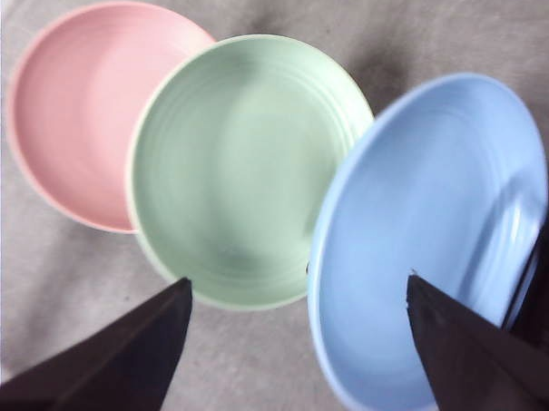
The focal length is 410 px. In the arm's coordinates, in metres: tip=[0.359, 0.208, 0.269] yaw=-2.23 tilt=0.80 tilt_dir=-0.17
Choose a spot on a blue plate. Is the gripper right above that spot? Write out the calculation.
Blue plate: at (436, 238)
Going straight down, the gripper lands at: (425, 315)
Offset right in the image ≈ 0.022 m
Offset up in the image ≈ 0.045 m
Image right, in the arm's axes = (cos(yaw), sin(yaw)) = (cos(-2.23), sin(-2.23)) = (-0.612, -0.790)
Image up, in the arm's axes = (-sin(yaw), cos(yaw)) = (0.790, -0.612)
Move = offset right × image right + offset up × image up = 0.022 × (-0.612, -0.790) + 0.045 × (0.790, -0.612) = (0.022, -0.045) m
Target = tip + move = (0.359, 0.208) + (0.022, -0.045) = (0.381, 0.163) m
Length of the move = √(0.022² + (-0.045)²) = 0.050 m
Lined up (within 0.02 m)? 0.050 ≥ 0.02, so no
